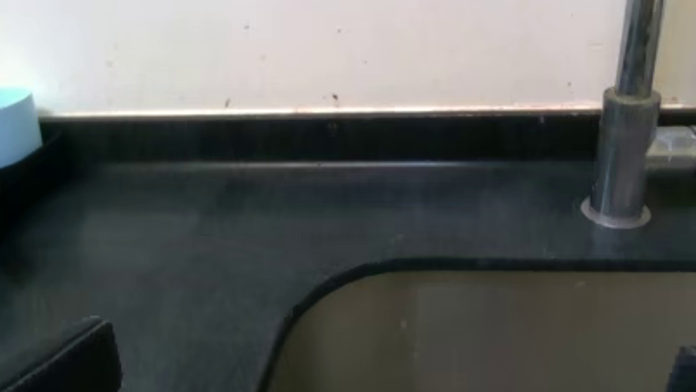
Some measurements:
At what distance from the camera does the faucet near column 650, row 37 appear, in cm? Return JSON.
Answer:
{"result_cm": 34.3}
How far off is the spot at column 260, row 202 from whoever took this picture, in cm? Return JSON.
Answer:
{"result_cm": 46.5}
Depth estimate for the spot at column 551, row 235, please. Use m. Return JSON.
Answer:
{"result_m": 0.392}
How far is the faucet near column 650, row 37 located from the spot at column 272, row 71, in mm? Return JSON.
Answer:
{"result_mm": 305}
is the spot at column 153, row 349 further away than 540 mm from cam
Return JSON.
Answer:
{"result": false}
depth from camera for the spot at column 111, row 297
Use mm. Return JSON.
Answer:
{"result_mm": 375}
